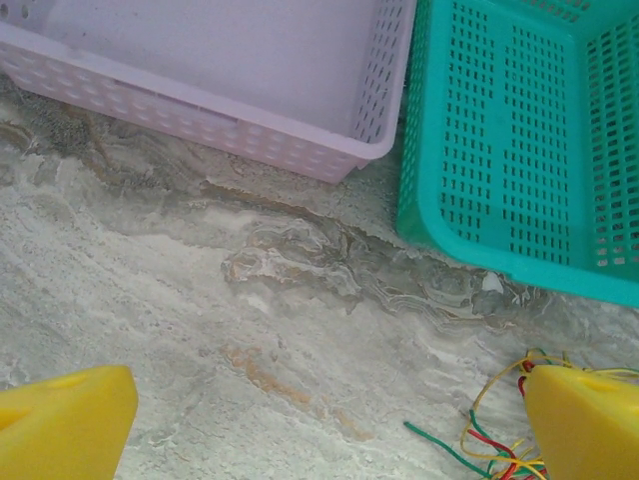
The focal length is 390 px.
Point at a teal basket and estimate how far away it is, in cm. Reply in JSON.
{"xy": [479, 200], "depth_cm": 34.8}
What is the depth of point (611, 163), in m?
0.368
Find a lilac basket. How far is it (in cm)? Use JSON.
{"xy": [250, 140], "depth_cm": 26.1}
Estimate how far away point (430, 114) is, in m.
0.226
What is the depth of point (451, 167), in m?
0.348
